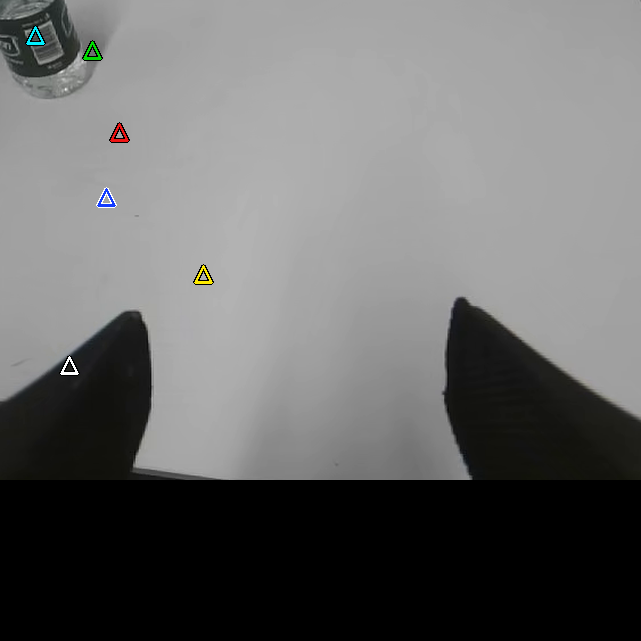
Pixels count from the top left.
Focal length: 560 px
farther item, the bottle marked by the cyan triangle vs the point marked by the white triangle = The bottle marked by the cyan triangle
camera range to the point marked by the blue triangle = 404 mm
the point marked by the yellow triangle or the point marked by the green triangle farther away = The point marked by the green triangle
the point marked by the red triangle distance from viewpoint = 441 mm
